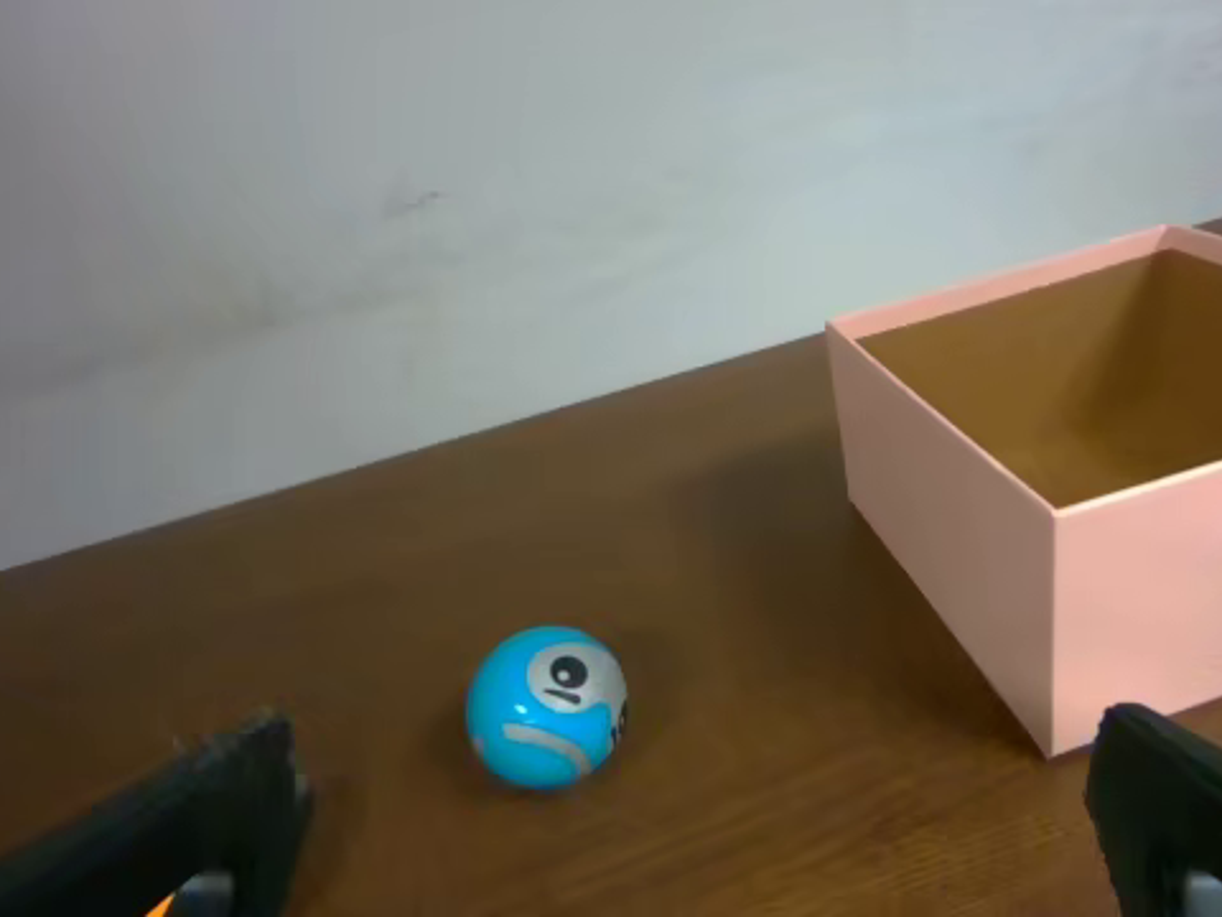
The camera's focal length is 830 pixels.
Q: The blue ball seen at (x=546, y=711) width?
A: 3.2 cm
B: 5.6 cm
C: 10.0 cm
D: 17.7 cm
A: B: 5.6 cm
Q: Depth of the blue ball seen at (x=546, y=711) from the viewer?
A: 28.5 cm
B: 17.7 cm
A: A: 28.5 cm
